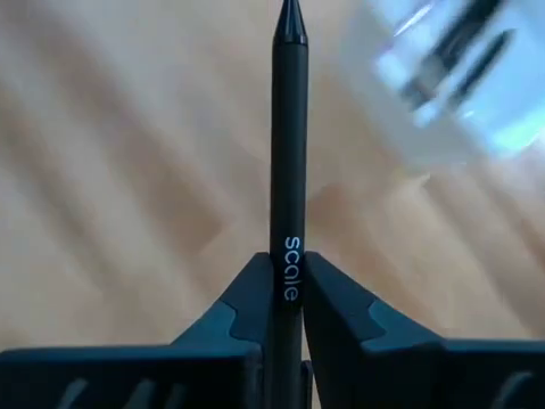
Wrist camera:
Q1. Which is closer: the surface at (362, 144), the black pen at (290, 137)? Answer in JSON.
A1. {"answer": "black pen at (290, 137)"}

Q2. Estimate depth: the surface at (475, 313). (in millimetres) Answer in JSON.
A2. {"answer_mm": 280}

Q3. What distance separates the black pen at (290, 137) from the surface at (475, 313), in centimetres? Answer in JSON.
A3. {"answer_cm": 25.6}

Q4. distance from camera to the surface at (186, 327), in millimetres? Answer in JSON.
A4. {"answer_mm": 229}

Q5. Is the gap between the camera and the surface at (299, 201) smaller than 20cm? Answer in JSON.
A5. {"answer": true}

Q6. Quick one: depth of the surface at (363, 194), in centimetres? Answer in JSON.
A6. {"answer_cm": 27.3}

